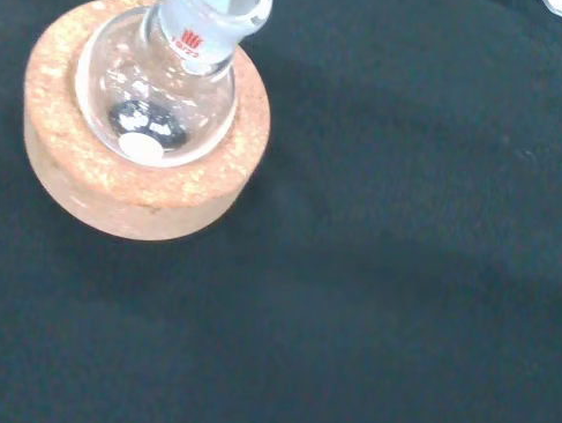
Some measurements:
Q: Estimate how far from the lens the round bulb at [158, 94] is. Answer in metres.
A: 0.217 m.
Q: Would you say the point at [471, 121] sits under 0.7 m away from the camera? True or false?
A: True.
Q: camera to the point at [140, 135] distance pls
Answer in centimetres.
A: 22.2 cm.
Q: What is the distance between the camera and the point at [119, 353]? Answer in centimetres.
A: 22.6 cm.
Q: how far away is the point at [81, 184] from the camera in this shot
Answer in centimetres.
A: 21.7 cm.
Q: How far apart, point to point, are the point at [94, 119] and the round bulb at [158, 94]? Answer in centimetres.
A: 2.2 cm.
